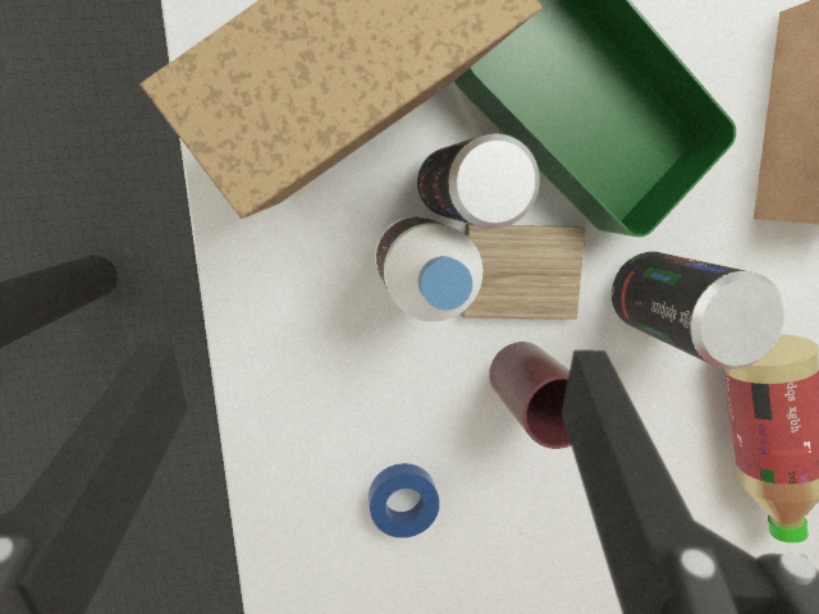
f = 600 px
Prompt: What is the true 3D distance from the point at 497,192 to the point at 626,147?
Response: About 196 millimetres.

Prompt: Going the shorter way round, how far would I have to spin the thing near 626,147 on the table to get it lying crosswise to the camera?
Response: About 42 deg.

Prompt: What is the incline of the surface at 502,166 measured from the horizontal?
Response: About 0 deg.

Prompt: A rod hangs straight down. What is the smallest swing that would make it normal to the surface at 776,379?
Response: About 31 deg.

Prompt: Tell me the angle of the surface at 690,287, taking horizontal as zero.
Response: About 90 deg.

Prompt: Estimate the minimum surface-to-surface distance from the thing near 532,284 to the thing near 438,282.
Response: About 8 millimetres.

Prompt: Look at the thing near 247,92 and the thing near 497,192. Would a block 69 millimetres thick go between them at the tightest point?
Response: No.

